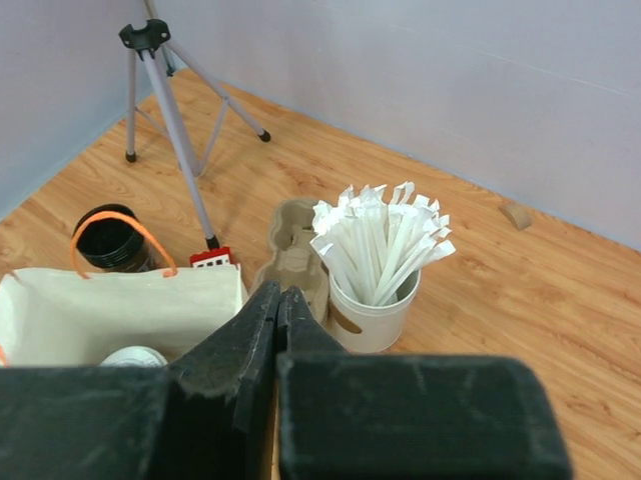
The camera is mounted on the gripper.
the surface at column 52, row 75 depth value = 770 mm
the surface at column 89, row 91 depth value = 850 mm
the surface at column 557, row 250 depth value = 684 mm
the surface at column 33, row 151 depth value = 801 mm
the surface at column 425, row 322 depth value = 624 mm
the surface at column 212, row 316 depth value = 462 mm
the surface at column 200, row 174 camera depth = 785 mm
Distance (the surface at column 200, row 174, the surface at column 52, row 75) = 336 mm
